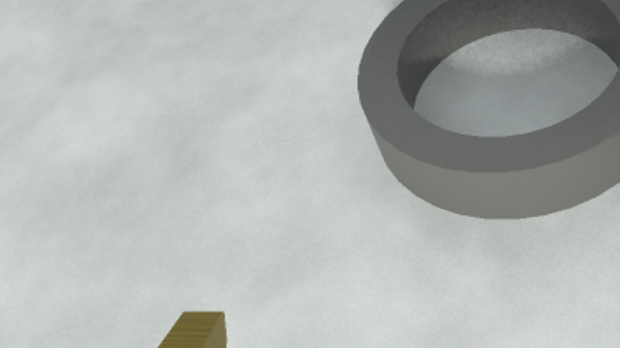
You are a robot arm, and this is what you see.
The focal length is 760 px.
How far must the end effector move forward until its tips are level with the roll of tape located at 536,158?
About 0.099 m, forward only.
Closer to the jaws, pixel 450,44 or is it pixel 595,178?
pixel 595,178
By how much, and which way, is the roll of tape off to the side of the gripper?
About 0.028 m to the right, I think.
